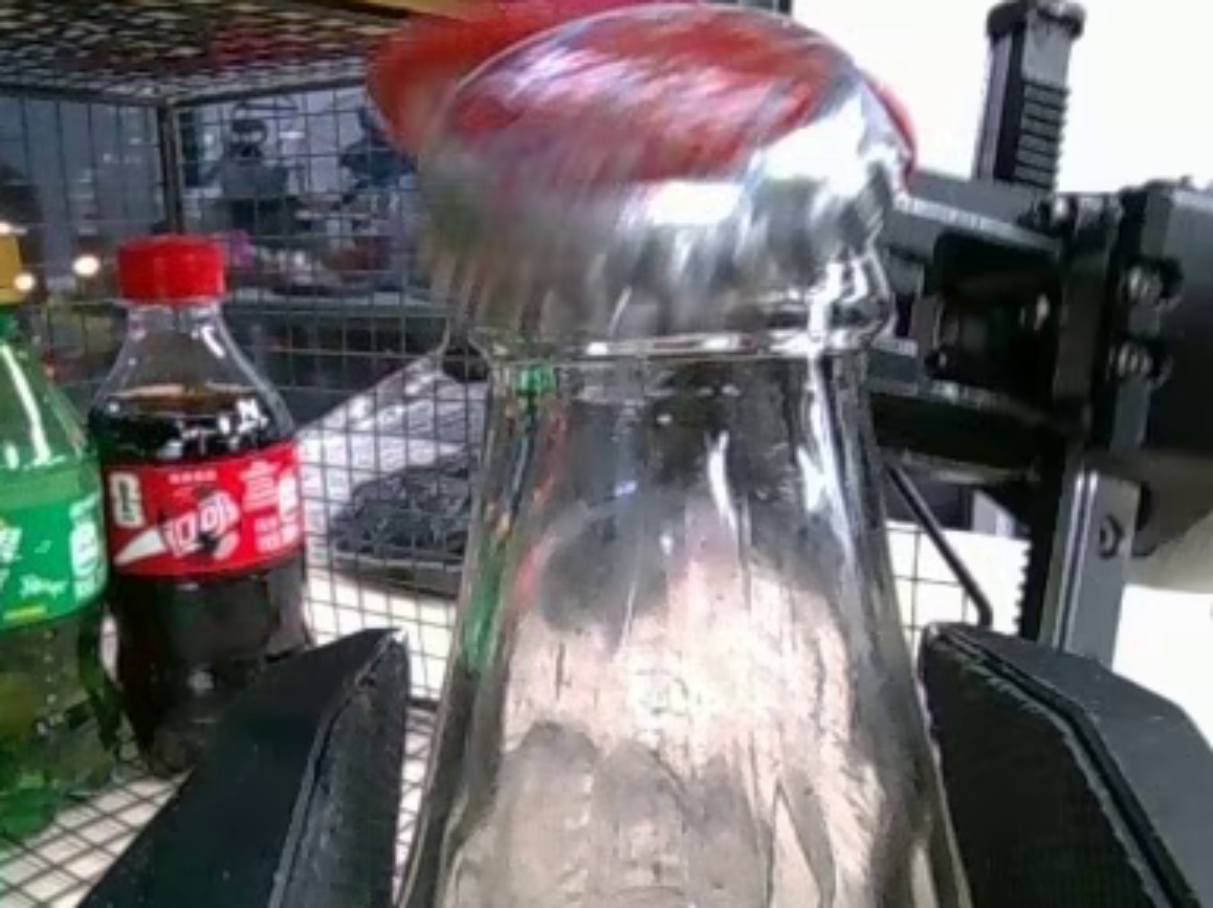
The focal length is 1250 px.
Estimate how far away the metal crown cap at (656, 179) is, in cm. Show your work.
Real span ≈ 3.3 cm
Opposite edges: (423, 186), (906, 172)
Span in pixels = √((906 − 423)² + (186 − 172)²) = 483 px
Depth = focal length × real span ÷ span in pixels = 1250 × 3.3 ÷ 483 = 8.5 cm
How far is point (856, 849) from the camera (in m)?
0.08
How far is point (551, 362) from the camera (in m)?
0.09
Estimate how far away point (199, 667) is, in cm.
38.8
